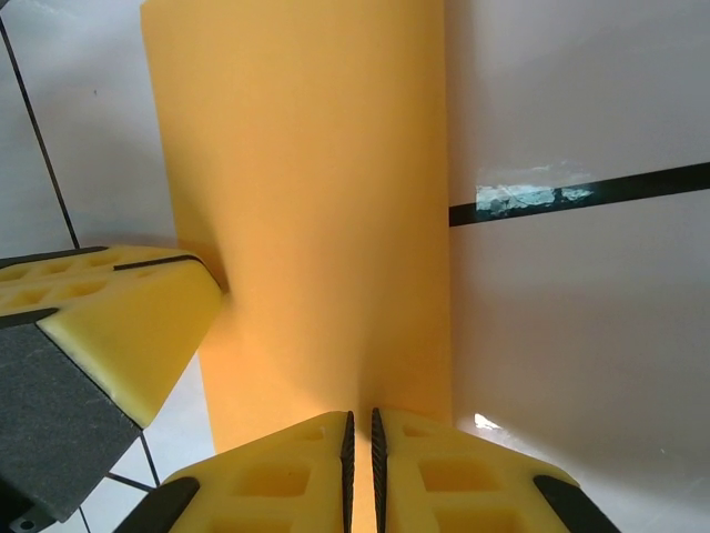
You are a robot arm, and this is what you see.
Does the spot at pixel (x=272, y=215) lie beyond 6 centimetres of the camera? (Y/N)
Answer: Y
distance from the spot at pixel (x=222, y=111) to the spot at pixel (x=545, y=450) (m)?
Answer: approx. 0.108 metres
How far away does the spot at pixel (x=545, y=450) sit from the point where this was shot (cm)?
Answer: approx. 9.1 centimetres
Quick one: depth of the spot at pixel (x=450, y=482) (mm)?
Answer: approx. 72 millimetres
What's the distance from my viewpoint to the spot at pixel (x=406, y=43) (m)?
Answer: approx. 0.081 metres
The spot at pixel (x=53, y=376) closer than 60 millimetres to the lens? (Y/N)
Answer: N
